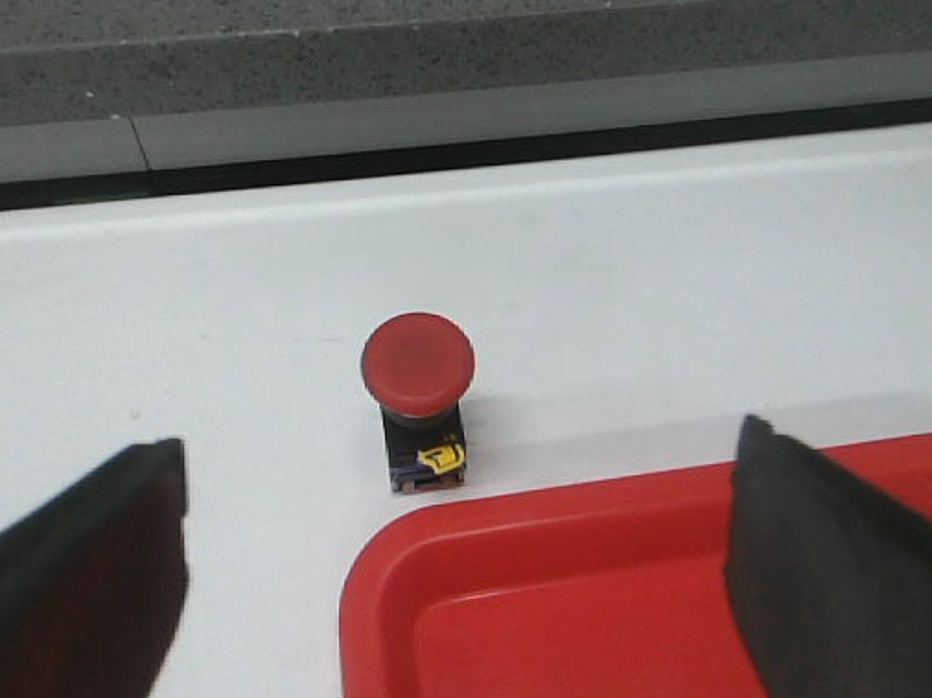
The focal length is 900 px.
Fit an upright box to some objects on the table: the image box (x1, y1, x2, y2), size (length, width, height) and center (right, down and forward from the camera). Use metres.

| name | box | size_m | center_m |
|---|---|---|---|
| small bottle with red cap | [361, 313, 475, 492] | [0.040, 0.036, 0.075] | [-0.017, 0.026, 0.333] |

